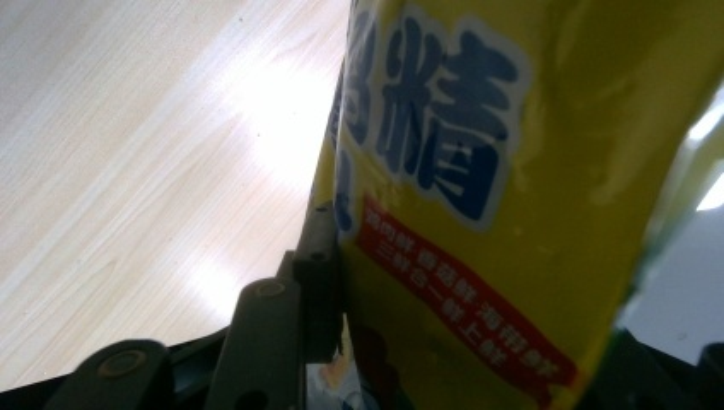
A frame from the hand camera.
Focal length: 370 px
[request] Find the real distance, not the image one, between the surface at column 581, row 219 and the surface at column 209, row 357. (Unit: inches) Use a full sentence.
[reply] The distance separating the surface at column 581, row 219 and the surface at column 209, row 357 is roughly 2.6 inches.
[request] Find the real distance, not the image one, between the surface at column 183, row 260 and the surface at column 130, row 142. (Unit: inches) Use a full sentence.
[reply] The distance separating the surface at column 183, row 260 and the surface at column 130, row 142 is roughly 3.8 inches.
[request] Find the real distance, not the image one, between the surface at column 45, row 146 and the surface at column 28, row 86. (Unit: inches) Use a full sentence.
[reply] The distance separating the surface at column 45, row 146 and the surface at column 28, row 86 is roughly 1.3 inches.
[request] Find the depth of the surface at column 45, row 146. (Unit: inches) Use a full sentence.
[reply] The camera is separated from the surface at column 45, row 146 by 7.4 inches.
